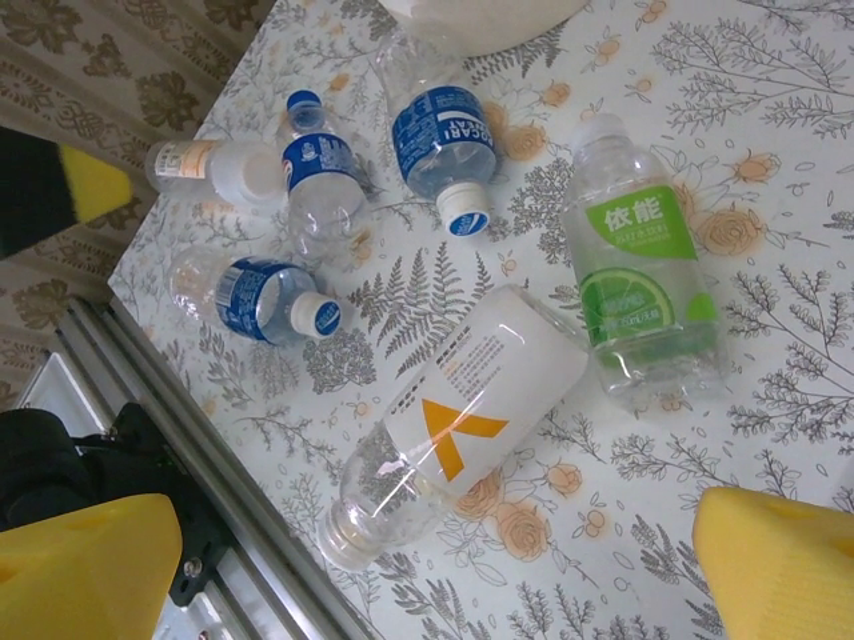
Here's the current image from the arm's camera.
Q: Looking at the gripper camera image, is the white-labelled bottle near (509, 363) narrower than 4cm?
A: No
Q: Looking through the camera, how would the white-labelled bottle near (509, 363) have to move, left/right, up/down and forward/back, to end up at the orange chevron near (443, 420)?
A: 3.2cm left, 2.9cm down, 0.8cm forward
